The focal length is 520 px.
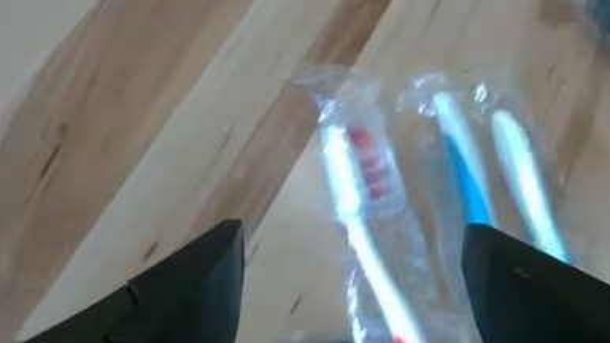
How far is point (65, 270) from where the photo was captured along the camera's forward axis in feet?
0.506

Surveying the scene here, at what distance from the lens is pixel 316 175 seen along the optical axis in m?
0.179

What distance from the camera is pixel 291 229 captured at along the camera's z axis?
0.173 m

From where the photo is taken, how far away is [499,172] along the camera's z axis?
0.639 ft

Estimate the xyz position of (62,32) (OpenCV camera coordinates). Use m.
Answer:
(-0.081, -0.046, 0.170)

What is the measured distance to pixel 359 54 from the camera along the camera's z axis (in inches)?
7.67

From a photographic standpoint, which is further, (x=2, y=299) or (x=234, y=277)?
(x=2, y=299)

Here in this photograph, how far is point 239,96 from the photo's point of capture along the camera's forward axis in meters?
0.180

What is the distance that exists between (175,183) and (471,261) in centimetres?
10.2

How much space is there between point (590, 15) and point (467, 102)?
0.266ft

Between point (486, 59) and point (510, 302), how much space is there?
146 mm

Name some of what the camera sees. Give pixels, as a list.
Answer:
- clear-wrapped toothbrushes [386,250]

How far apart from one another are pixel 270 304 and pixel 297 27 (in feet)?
0.327

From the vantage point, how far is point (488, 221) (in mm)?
185

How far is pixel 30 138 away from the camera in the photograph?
0.160 meters

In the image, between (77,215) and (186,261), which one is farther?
(77,215)

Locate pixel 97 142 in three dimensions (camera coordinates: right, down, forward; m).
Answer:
(-0.067, -0.009, 0.165)

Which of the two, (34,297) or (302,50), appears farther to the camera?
(302,50)
